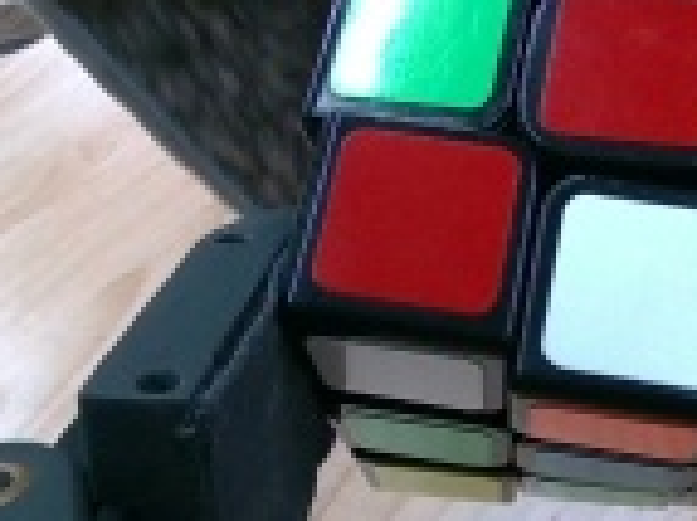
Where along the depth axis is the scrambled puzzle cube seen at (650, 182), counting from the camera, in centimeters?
8.8 cm
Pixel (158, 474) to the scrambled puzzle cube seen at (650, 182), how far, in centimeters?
4.6 cm
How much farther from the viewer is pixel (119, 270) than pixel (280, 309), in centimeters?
21.6 cm
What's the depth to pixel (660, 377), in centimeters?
7.8 cm
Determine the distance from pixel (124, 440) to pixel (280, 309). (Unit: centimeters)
1.9 cm
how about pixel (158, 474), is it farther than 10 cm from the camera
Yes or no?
no
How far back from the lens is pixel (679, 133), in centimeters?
8.6 cm
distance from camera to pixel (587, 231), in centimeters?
8.5 cm
